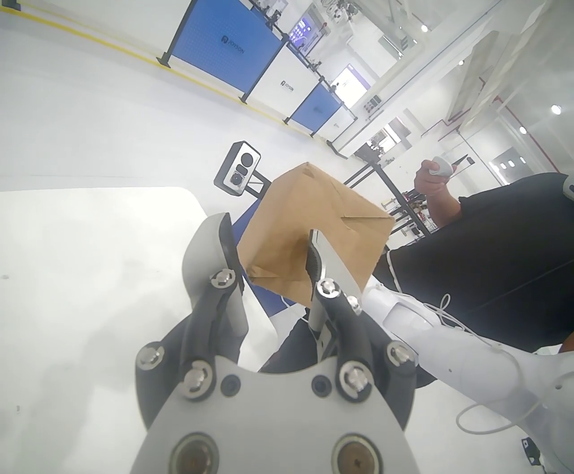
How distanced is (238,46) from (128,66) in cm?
151.9

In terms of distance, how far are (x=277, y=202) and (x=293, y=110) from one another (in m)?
5.073

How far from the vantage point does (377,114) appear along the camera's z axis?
5376mm

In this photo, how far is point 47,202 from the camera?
422 mm

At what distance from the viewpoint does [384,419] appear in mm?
51

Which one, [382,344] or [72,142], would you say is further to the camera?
[72,142]

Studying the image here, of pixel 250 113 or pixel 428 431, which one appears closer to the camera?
pixel 428 431

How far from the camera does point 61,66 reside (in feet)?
4.861

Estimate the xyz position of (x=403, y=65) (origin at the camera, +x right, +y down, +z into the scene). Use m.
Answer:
(2.768, -3.809, 4.511)

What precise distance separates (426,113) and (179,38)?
6419 mm

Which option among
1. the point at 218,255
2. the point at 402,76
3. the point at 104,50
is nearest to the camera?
the point at 218,255

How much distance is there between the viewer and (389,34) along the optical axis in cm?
451.0

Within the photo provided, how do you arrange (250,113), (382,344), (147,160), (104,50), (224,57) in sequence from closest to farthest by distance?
(382,344)
(147,160)
(104,50)
(224,57)
(250,113)

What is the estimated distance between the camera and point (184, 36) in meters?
2.418

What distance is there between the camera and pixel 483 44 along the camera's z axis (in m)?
3.947

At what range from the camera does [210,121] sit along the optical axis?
2610mm

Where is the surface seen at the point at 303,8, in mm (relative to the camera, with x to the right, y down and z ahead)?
(528, -4868, 4246)

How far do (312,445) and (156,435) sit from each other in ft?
0.119

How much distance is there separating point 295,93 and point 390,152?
3815 millimetres

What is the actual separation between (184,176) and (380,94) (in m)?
5.638

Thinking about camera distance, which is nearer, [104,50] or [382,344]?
[382,344]

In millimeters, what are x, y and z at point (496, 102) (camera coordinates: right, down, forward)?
(5758, -3555, 5106)

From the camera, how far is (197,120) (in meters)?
2.410
